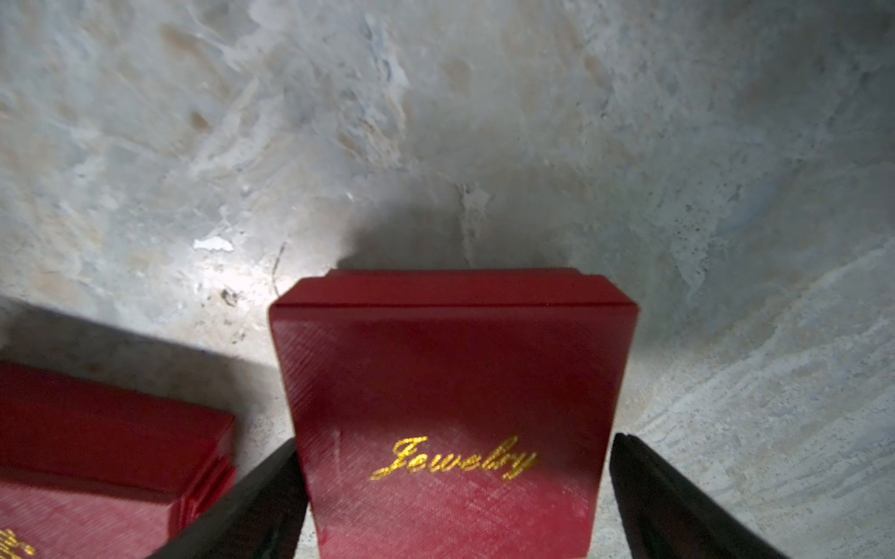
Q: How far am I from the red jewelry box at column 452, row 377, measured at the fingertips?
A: Approximately 3.6 cm
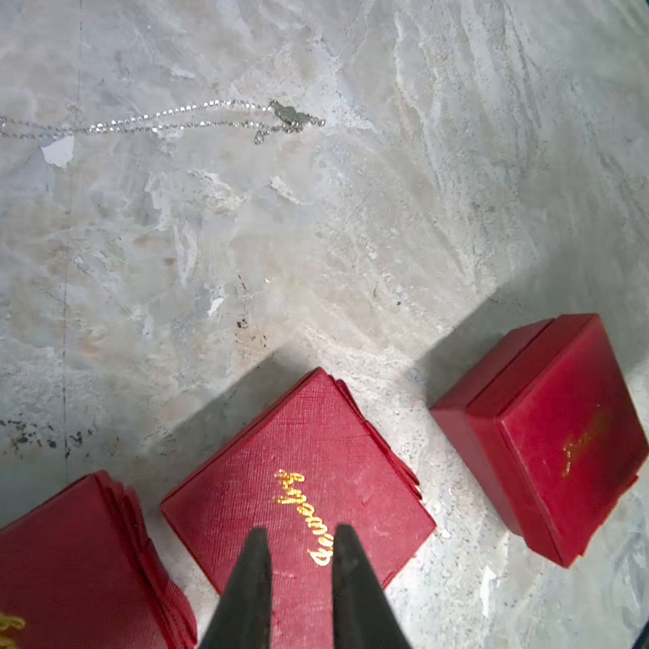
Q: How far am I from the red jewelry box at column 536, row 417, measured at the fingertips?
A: Approximately 13.5 cm
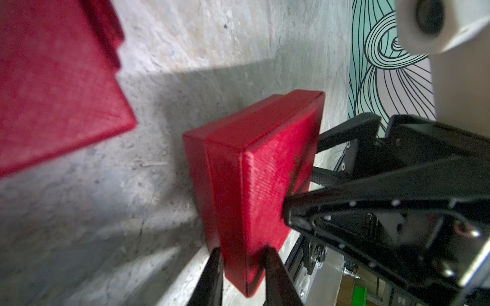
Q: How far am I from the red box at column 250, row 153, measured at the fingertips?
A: Approximately 6.3 cm
